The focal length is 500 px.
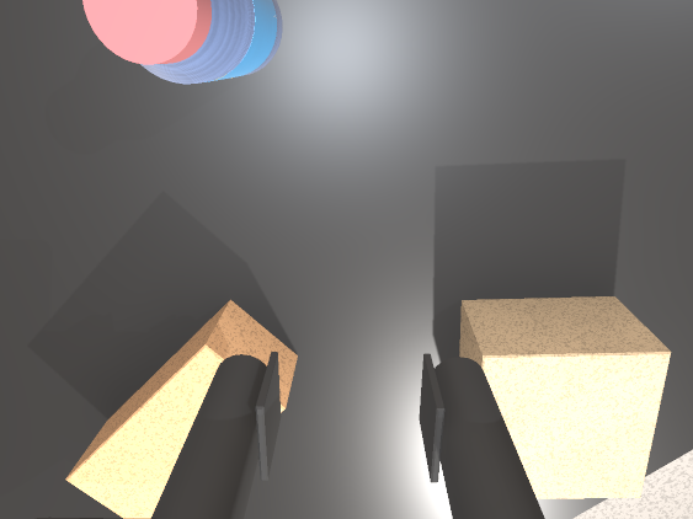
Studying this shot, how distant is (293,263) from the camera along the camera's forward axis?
263mm

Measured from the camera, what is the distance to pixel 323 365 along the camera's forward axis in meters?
0.286

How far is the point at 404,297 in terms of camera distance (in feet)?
0.878

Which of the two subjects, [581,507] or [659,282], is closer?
[659,282]

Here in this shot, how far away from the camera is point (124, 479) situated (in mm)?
262

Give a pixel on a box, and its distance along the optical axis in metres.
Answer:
(571, 389), 0.221 metres

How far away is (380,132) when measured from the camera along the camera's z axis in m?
0.235

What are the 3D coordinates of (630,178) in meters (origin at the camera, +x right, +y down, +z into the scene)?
(0.136, -0.039, 0.239)

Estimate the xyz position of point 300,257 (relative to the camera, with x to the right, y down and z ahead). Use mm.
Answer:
(-24, -1, 261)

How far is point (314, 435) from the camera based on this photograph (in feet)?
1.002

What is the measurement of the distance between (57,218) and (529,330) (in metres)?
0.241

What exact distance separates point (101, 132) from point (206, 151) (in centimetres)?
5.0

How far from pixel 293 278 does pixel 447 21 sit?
14.4 cm

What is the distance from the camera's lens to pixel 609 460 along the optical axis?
23.6 cm

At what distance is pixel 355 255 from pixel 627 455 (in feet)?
0.520

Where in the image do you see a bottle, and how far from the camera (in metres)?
[182, 12], 0.130 metres

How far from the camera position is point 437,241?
10.04 inches
